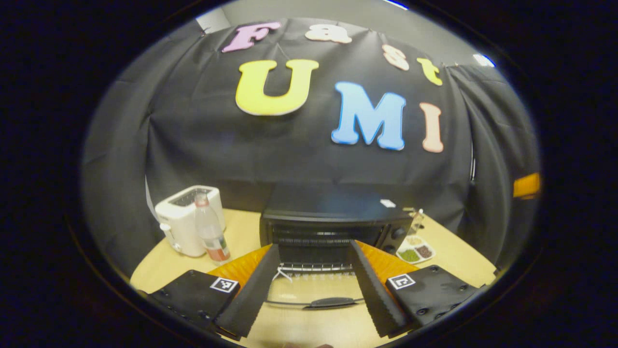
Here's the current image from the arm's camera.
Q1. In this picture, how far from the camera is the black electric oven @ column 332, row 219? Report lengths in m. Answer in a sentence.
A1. In this image, the depth of the black electric oven @ column 332, row 219 is roughly 0.290 meters.

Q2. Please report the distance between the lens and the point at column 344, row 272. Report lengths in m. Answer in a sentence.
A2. In camera coordinates, the point at column 344, row 272 has a depth of 0.336 meters.

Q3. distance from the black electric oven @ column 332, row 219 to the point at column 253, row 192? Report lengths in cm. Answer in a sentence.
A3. The segment joining the black electric oven @ column 332, row 219 and the point at column 253, row 192 has a length of 44.4 centimeters.

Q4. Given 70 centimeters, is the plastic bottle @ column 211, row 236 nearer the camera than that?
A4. Yep.

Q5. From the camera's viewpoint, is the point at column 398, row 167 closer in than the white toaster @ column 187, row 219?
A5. Nope.

